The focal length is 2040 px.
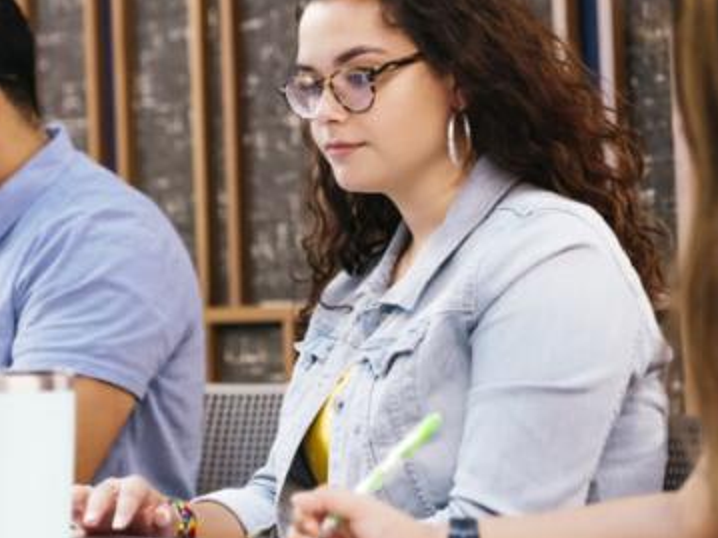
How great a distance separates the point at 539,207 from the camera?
7.16 ft

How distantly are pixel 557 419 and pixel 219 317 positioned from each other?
2.37 metres

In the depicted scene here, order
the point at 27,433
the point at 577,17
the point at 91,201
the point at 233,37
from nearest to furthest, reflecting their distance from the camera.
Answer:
the point at 27,433 → the point at 91,201 → the point at 577,17 → the point at 233,37

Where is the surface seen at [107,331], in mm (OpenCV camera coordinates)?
(-348, 86, 2818)

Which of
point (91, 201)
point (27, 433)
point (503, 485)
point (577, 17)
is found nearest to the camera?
point (27, 433)

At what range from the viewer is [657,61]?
3449mm

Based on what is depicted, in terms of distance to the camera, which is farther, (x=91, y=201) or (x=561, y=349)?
(x=91, y=201)

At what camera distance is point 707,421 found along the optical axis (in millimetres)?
1281

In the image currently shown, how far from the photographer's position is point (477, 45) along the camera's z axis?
2.28 metres

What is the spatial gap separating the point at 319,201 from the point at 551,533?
3.44 ft

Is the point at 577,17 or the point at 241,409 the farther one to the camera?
the point at 577,17

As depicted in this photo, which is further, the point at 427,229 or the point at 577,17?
the point at 577,17

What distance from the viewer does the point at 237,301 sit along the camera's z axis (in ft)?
14.1

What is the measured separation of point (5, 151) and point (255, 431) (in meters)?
0.73

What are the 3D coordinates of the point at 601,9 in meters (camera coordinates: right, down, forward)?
(0.42, -0.45, 3.50)

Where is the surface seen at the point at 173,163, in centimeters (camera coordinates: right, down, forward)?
(-41, -23, 450)

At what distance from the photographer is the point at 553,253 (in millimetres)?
2095

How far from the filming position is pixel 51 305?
2855 mm

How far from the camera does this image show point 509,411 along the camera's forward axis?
1.98 m

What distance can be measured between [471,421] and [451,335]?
5.4 inches

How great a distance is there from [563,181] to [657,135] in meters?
1.22

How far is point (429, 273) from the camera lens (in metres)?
2.20

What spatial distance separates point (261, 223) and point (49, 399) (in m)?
2.87
